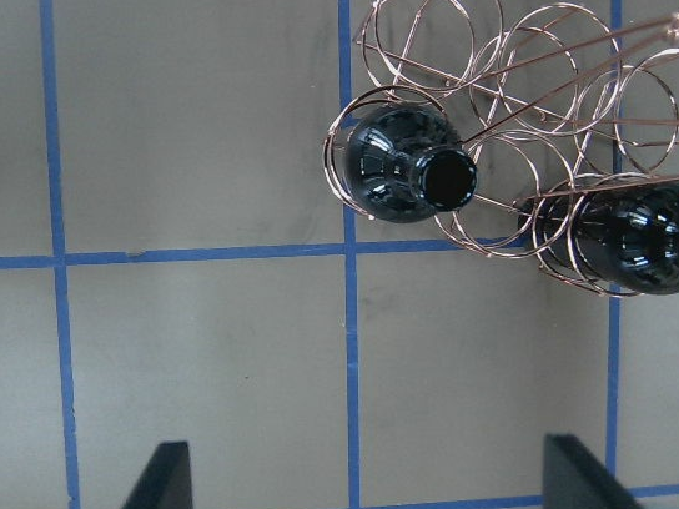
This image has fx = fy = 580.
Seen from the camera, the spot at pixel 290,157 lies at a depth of 48.3 cm.
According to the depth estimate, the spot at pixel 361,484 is 52.3 cm from the camera.
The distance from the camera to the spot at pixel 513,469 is 53.5 cm.
